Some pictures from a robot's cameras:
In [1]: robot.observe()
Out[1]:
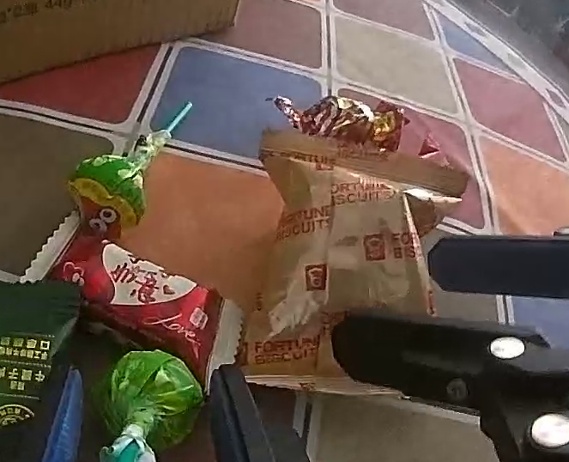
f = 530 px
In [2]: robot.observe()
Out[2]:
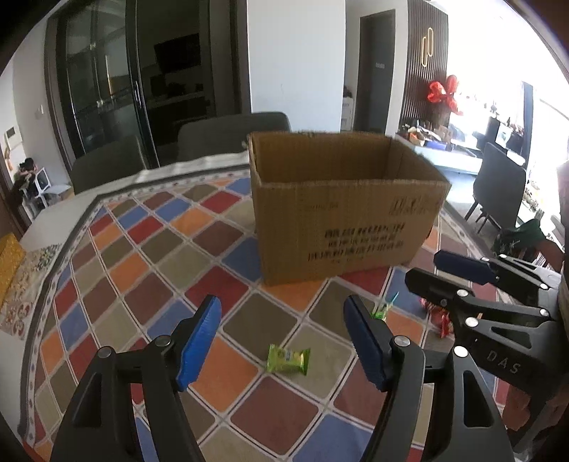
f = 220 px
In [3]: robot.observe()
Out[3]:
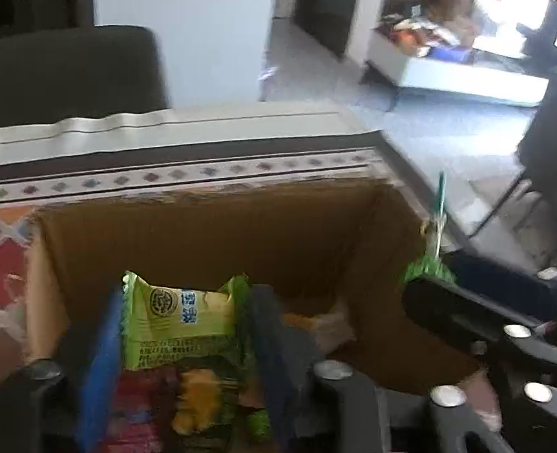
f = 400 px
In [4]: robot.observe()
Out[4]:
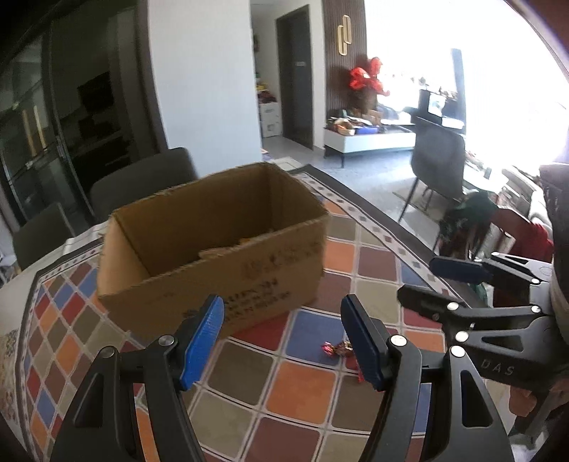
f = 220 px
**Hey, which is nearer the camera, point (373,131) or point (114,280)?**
Point (114,280)

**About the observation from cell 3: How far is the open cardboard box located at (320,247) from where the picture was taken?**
29.7 cm

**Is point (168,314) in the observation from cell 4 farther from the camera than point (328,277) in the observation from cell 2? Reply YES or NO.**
NO

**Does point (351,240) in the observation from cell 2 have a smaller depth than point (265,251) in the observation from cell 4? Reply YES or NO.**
NO

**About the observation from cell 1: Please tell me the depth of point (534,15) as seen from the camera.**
58.8 cm

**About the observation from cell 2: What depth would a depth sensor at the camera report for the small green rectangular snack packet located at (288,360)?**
20.0 cm

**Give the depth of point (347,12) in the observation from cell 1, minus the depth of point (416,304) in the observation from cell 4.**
18.4 cm

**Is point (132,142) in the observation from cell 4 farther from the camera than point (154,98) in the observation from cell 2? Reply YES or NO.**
NO

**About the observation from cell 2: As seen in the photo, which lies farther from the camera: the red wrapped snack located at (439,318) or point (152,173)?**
Point (152,173)

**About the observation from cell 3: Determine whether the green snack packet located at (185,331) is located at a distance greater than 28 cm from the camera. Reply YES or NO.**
NO

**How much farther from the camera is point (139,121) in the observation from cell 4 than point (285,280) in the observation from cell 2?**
75.6 cm

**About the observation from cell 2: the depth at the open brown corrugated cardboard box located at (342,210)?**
20.1 cm

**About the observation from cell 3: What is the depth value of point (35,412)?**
6.0 cm

